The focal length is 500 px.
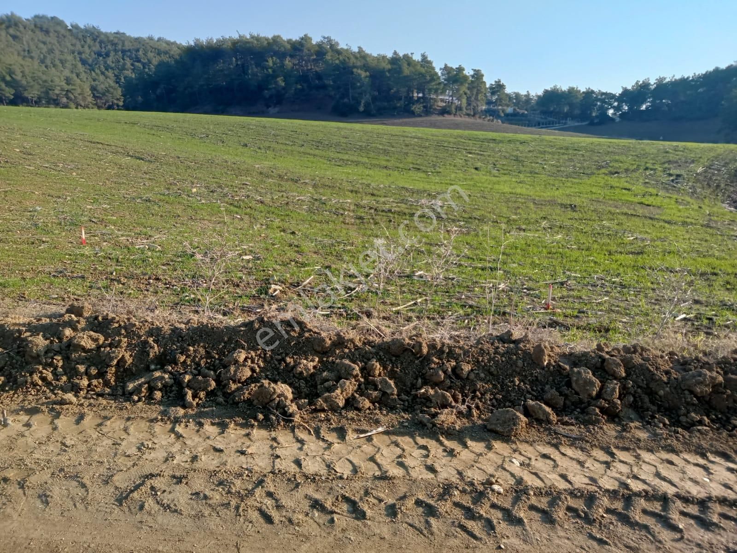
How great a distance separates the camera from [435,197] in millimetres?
19500

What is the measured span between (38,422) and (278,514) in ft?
7.44

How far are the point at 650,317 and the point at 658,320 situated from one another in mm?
219

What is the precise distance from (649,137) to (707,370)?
7138 centimetres

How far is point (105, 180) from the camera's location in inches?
698

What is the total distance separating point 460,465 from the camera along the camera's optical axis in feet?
11.9

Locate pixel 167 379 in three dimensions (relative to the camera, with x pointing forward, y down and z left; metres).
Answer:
(4.44, 0.91, 1.77)

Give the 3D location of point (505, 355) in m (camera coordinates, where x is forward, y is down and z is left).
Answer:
(4.75, 0.74, -1.28)

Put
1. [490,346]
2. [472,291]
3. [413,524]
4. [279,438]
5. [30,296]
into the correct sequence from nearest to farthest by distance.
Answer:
1. [413,524]
2. [279,438]
3. [490,346]
4. [30,296]
5. [472,291]

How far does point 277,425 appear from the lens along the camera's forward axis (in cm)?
404

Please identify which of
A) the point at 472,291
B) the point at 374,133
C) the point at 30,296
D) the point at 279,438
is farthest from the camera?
the point at 374,133

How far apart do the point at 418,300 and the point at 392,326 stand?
1.78 m

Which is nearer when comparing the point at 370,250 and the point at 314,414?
the point at 314,414

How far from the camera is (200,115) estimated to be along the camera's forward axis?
54844 millimetres

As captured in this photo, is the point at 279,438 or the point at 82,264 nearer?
the point at 279,438

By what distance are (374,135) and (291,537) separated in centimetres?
3852

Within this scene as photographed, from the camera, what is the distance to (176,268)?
906 cm

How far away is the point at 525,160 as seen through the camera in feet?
99.1

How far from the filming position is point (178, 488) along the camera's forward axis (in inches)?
130

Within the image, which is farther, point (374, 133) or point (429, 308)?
point (374, 133)

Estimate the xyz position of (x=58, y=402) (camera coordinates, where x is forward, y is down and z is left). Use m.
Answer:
(4.28, 1.07, 2.62)

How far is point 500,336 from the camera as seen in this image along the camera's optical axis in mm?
5031

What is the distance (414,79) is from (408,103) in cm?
343
